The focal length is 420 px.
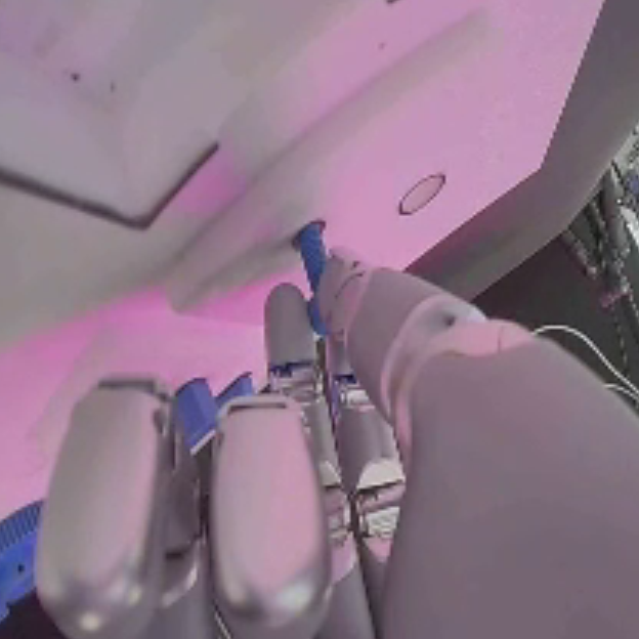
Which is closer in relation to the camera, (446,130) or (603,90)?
(446,130)

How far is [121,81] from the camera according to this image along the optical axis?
4.7cm

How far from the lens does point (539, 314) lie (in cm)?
62.2

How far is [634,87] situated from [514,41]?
0.164 metres

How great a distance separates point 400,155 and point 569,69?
0.271 ft

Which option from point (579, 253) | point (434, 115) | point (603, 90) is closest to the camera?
point (434, 115)

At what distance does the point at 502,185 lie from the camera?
225 mm

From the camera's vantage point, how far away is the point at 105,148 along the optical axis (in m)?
0.052

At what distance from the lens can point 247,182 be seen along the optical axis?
104 mm

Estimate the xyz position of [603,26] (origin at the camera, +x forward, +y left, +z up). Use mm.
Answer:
(122, -98, 97)

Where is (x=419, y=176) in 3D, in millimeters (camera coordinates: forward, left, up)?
(153, -36, 44)

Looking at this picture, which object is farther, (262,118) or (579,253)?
(579,253)

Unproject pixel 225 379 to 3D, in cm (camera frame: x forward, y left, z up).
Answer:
(20.4, 4.6, -2.2)

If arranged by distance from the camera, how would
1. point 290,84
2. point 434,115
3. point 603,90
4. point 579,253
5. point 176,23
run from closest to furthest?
point 176,23 → point 290,84 → point 434,115 → point 603,90 → point 579,253

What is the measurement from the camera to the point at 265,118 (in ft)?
0.292

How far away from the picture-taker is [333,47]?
81mm

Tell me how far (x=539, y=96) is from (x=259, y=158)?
120 millimetres

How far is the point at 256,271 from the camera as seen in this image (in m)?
0.142

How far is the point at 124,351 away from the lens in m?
0.132

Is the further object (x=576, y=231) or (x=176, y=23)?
(x=576, y=231)

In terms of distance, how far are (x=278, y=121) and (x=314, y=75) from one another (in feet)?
0.038

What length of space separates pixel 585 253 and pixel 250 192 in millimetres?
680

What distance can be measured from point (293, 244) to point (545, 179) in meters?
0.222
